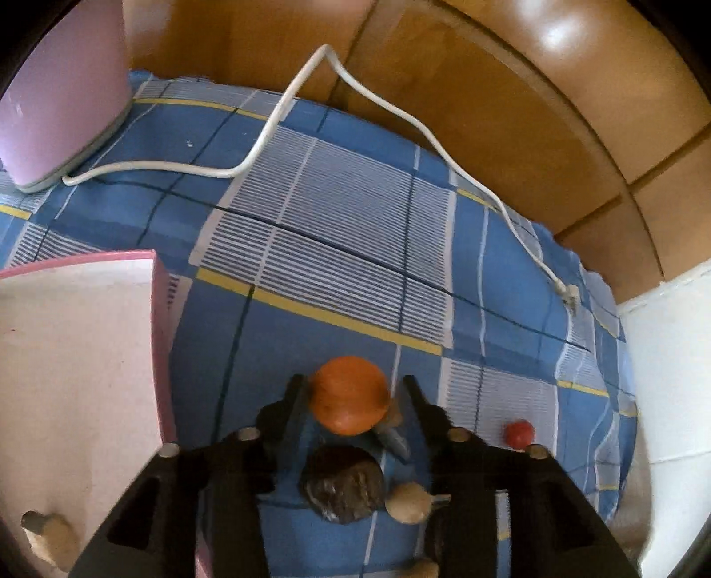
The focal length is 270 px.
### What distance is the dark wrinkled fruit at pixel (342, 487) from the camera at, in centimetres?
10.7 cm.

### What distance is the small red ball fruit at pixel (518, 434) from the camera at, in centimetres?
16.9 cm.

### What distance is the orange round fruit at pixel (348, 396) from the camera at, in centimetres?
11.2 cm.

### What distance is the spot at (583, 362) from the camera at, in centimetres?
22.8 cm.

